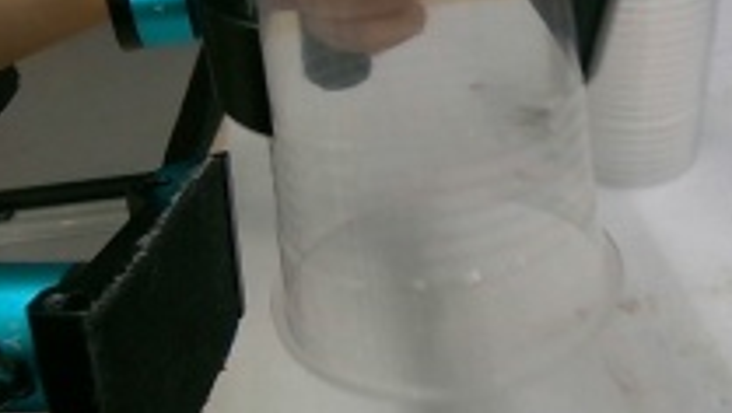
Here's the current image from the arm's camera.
Compute the depth of the inverted cup at (429, 75) in camera coordinates. I need it in centimeters.
Answer: 10.7cm
Compute the depth of the surface at (141, 117) in camera coordinates. I need it in centimeters.
Answer: 172.6cm
Compute the depth of the surface at (110, 386) in camera coordinates. I need it in centimeters.
Answer: 7.1cm
Compute the depth of the surface at (726, 323) in camera coordinates. I need it in centimeters.
Answer: 26.8cm
Compute the depth of the surface at (222, 299) in camera coordinates. I need it in centimeters.
Answer: 9.7cm
Compute the depth of the surface at (639, 50) in camera coordinates. I need it in centimeters.
Answer: 30.4cm
depth from camera for the surface at (57, 12)
I need it in centimeters.
Answer: 31.7cm
Kindly provide the distance between the surface at (110, 386) and the inverted cup at (429, 75). I need it in centimeters.
Answer: 5.9cm
